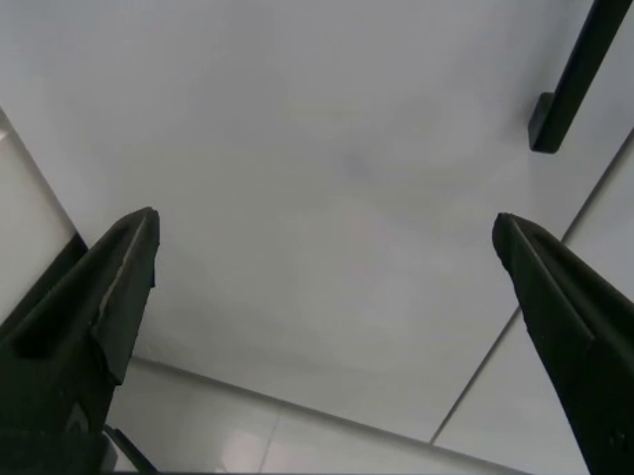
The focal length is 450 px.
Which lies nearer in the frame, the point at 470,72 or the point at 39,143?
the point at 470,72

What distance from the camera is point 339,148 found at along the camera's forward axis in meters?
0.283

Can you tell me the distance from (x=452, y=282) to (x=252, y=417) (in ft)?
1.534

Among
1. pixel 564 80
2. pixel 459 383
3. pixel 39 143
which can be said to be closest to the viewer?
pixel 564 80

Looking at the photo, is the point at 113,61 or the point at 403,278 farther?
the point at 403,278

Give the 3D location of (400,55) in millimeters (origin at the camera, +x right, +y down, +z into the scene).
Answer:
(42, -93, 231)

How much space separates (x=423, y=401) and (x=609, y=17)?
44.1 centimetres

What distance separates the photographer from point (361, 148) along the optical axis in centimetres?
27.9

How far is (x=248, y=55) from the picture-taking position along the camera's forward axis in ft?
0.821

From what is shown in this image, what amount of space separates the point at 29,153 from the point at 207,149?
17.9 centimetres

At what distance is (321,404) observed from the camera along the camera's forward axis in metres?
0.604

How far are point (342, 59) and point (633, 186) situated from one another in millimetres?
175

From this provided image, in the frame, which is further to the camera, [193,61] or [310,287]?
[310,287]

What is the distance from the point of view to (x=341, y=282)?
1.269ft

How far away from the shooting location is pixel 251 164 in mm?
312

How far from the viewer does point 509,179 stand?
0.271 metres

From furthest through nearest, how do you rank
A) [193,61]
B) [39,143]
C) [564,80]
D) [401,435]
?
1. [401,435]
2. [39,143]
3. [193,61]
4. [564,80]

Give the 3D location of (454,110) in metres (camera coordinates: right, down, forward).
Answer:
(0.074, -0.069, 0.248)

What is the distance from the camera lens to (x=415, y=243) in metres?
0.330

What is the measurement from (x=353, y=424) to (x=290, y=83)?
0.573 meters

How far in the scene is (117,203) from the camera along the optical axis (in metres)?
0.384

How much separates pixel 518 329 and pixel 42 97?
41.0 cm

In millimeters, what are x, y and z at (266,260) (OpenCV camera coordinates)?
(-44, 20, 389)
